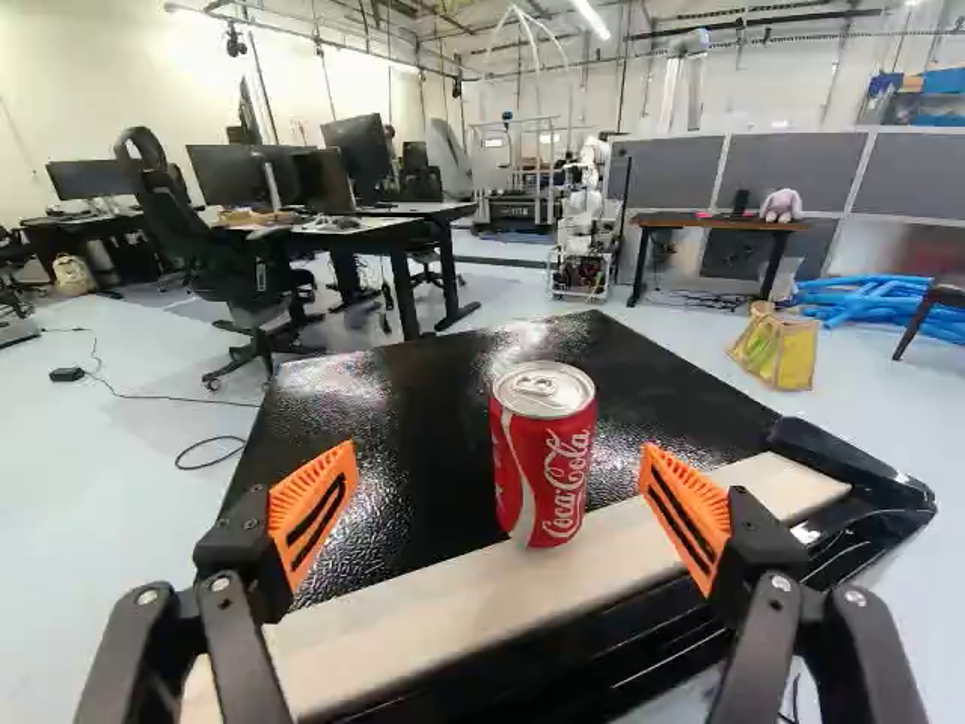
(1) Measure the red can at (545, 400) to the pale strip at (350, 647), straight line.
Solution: about 16.2cm
